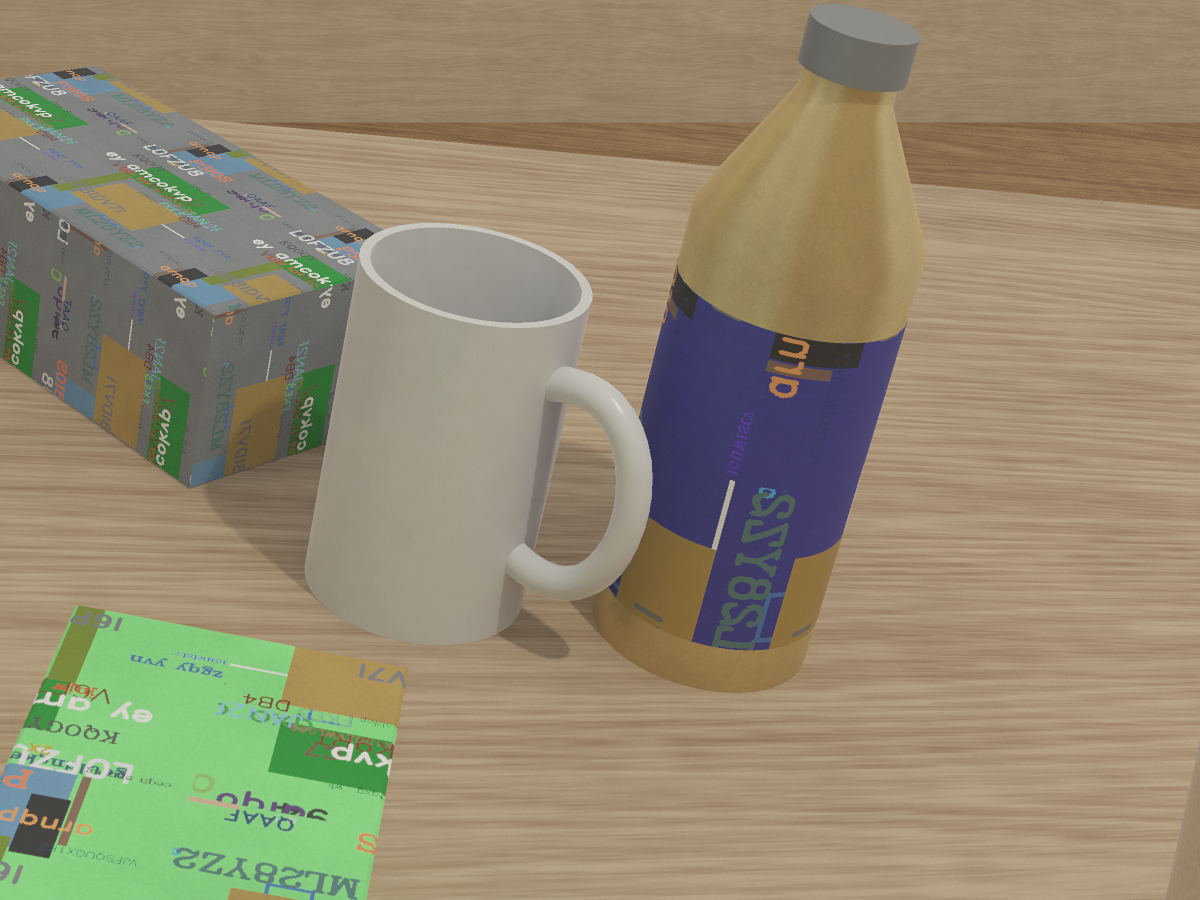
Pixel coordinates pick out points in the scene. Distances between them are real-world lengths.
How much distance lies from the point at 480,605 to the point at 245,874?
8.56 inches

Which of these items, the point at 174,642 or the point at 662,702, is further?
the point at 662,702

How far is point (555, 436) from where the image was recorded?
0.639 m

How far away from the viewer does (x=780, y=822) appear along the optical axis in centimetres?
60.8

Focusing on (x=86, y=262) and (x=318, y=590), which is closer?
(x=318, y=590)

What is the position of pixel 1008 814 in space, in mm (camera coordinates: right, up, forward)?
(114, -102, 634)

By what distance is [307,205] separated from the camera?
75.0cm

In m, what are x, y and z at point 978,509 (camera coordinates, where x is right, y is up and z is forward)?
(0.132, -0.021, 0.795)

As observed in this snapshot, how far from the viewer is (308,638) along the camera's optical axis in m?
0.638

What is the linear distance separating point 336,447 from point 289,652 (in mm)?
141

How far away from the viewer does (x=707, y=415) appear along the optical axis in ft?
2.039

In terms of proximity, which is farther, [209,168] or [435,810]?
[209,168]

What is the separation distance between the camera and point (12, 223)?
72.0 cm

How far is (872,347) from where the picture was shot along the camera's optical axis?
61.3cm

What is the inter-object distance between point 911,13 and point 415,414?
10.665 feet

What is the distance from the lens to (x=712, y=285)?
24.01 inches

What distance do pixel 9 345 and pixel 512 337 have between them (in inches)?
8.44
